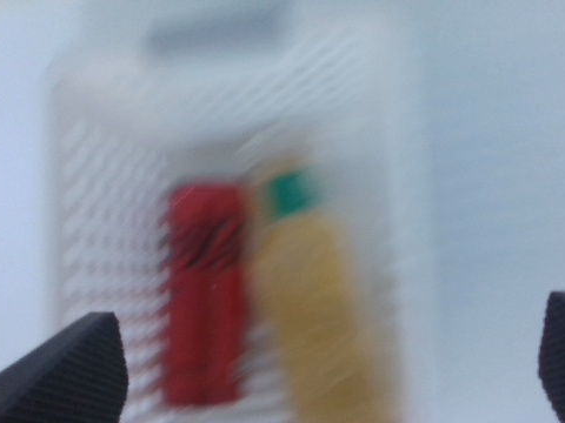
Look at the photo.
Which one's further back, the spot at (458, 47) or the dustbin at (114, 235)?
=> spot at (458, 47)
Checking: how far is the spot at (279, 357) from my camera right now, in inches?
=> 12.2
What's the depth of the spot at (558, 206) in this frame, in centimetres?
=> 38.0
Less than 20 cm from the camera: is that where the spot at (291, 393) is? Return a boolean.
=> false
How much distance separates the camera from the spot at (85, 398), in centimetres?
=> 10.5
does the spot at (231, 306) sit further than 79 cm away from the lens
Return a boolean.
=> false
